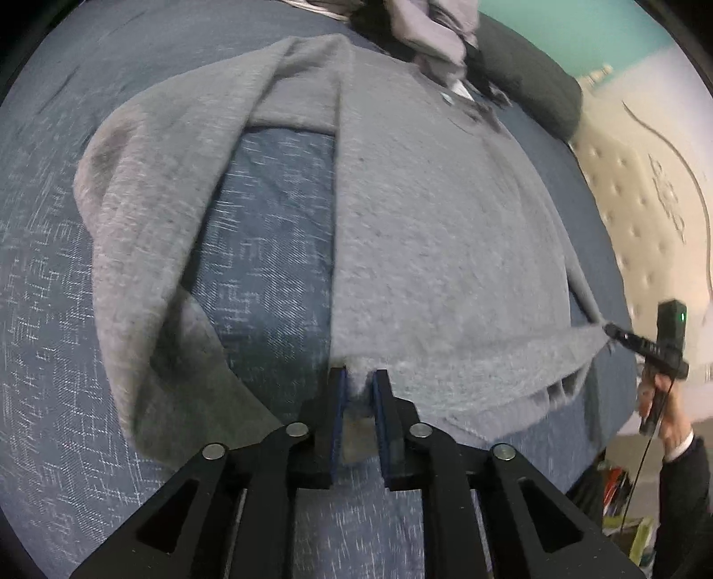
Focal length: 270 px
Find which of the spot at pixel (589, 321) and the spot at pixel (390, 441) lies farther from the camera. spot at pixel (589, 321)
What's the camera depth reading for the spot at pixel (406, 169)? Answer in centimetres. 21.9
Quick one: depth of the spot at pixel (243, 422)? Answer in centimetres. 12.6
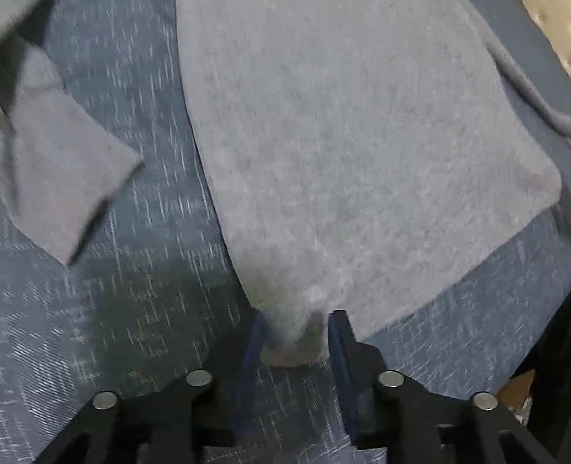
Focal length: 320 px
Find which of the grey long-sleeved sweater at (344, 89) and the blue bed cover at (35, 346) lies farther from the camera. grey long-sleeved sweater
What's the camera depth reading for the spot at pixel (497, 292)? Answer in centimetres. 21.7
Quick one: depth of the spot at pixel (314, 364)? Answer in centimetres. 14.7
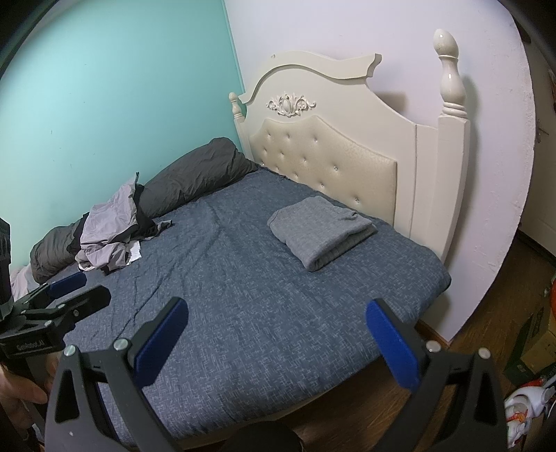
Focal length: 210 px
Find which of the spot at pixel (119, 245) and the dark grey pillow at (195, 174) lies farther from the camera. dark grey pillow at (195, 174)
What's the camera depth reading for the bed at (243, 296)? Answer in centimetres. 54.9
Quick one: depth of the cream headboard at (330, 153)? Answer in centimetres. 69.4
